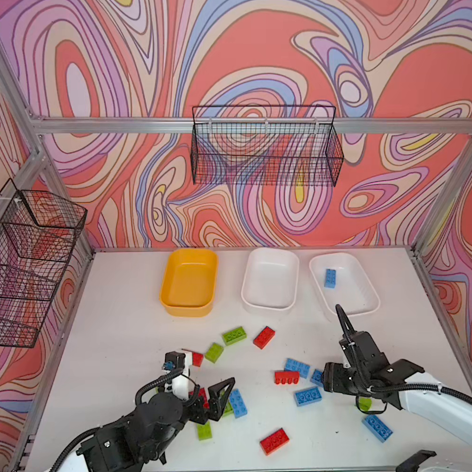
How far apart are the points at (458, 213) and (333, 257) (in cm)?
40.0
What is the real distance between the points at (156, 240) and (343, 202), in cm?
66.9
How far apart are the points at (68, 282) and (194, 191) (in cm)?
52.1
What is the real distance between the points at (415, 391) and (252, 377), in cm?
44.3
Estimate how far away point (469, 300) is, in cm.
101.5
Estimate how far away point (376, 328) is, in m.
1.02
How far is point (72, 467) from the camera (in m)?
0.52
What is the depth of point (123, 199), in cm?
113.4
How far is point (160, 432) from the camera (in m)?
0.55
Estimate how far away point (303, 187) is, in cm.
112.4
